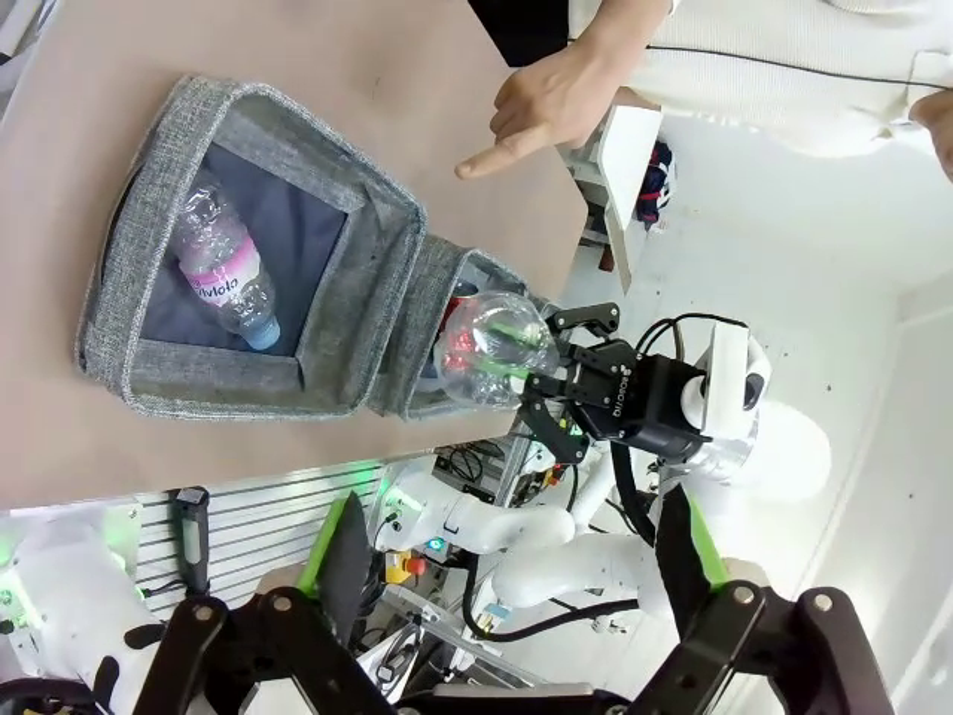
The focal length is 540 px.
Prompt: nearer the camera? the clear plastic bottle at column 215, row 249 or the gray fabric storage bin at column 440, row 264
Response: clear plastic bottle

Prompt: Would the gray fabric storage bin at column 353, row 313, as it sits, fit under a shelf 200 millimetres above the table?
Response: yes

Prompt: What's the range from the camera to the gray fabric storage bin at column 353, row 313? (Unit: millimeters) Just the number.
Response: 548

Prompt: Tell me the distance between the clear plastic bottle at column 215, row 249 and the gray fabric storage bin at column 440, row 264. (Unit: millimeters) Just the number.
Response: 292

